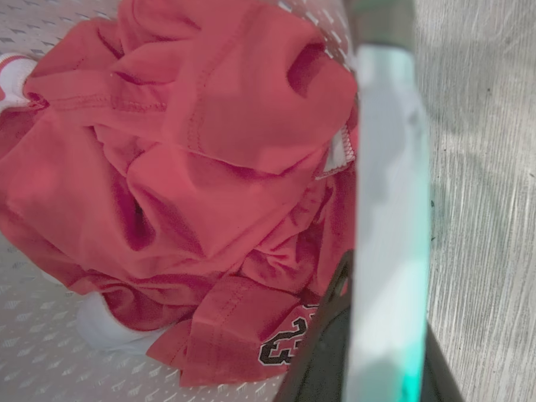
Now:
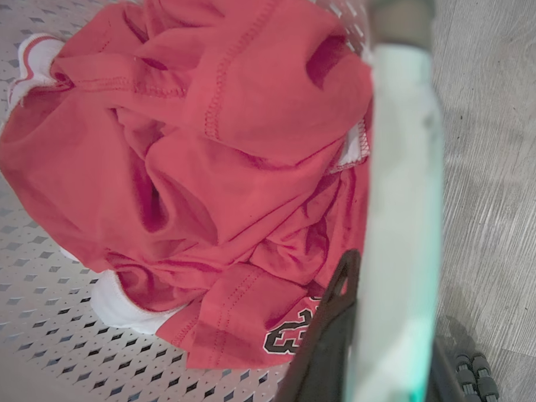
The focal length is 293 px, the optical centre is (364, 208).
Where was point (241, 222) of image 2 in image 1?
moved
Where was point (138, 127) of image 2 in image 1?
moved
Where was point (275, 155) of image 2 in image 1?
moved
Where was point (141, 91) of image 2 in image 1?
moved
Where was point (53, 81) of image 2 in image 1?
moved
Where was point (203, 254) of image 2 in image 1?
moved
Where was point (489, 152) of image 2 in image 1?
[490, 252]
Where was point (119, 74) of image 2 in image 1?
moved
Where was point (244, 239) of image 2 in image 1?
moved
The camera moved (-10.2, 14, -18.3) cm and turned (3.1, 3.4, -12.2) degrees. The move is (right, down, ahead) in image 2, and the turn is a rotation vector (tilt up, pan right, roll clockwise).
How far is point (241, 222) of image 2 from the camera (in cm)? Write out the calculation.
Match in image 1: it moved, so can't triangulate
Estimated depth: about 16.2 cm
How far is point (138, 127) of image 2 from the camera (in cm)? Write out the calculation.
Match in image 1: it moved, so can't triangulate
Estimated depth: about 15.4 cm
